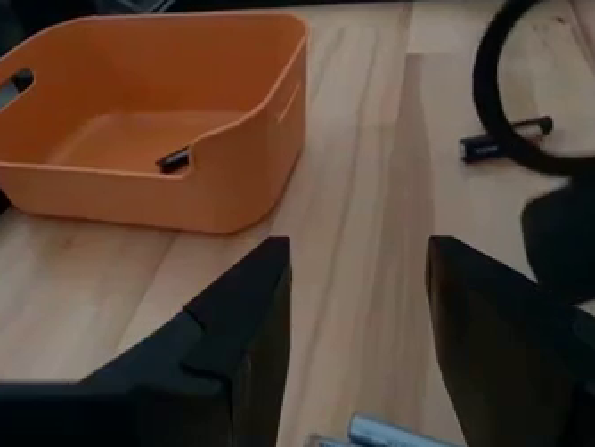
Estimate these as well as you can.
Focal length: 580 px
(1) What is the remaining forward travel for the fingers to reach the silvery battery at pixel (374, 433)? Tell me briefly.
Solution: Around 7cm forward.
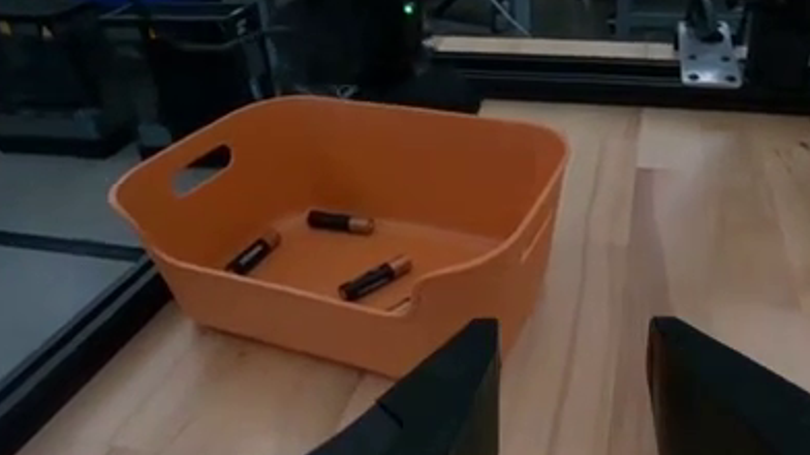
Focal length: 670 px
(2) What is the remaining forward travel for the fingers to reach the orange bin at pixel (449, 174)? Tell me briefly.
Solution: Around 28cm forward.
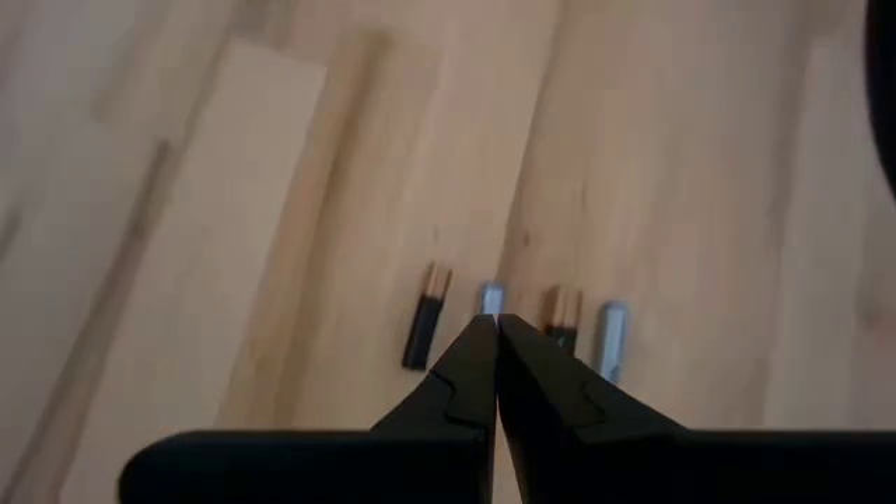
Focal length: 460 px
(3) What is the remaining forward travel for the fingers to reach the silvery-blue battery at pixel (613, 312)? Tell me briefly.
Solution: Around 8cm forward.
